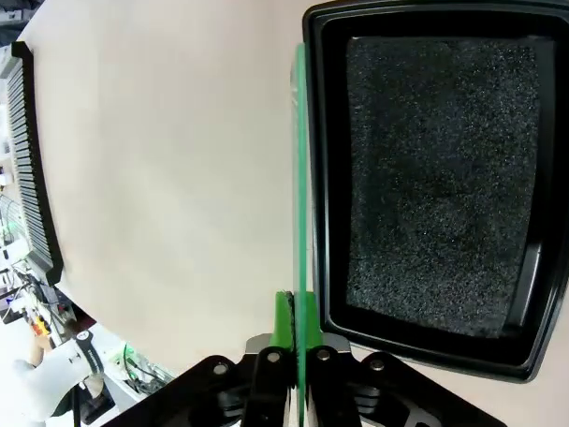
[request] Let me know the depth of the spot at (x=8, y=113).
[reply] It's about 21.9 in away.
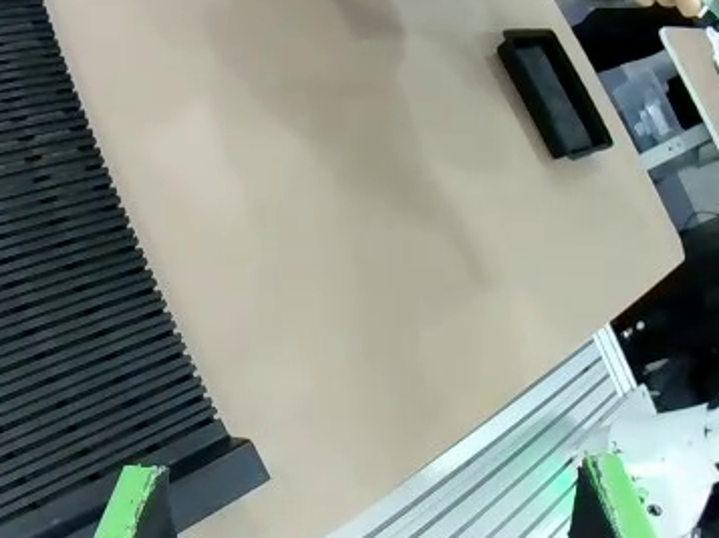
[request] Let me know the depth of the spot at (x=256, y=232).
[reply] It's about 22.7 in away.
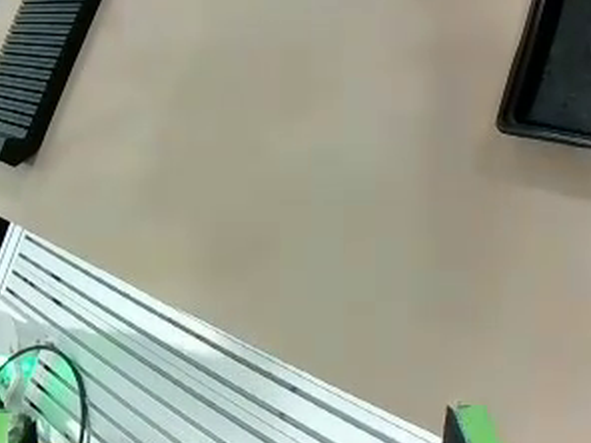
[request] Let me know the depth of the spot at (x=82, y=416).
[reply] It's about 35.0 in away.
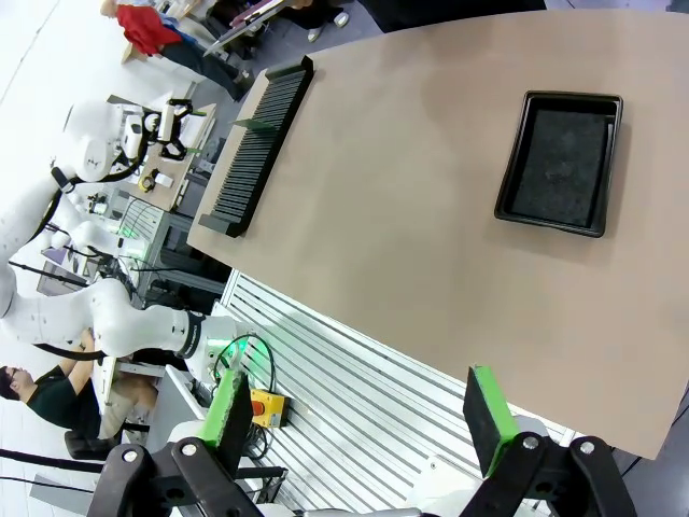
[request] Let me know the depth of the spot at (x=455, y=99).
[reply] It's about 22.3 in away.
